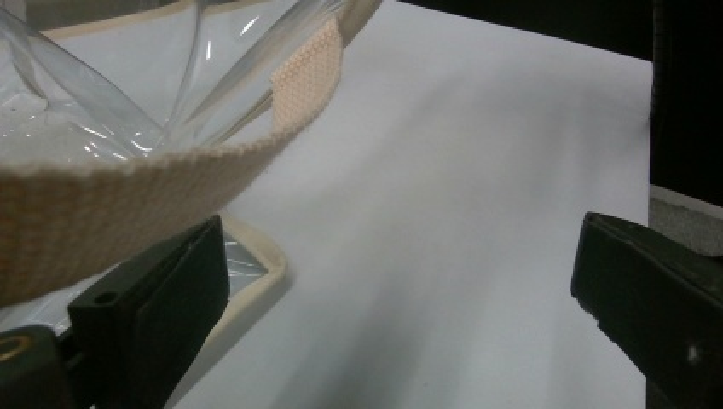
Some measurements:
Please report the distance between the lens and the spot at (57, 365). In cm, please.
The depth is 5.1 cm.
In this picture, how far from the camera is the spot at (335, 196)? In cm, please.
Maybe 21.9 cm.
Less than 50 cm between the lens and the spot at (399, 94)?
Yes.
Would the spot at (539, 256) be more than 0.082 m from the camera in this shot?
Yes.
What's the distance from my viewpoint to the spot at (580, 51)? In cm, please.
The depth is 47.9 cm.
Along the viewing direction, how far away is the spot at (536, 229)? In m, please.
Approximately 0.216 m.
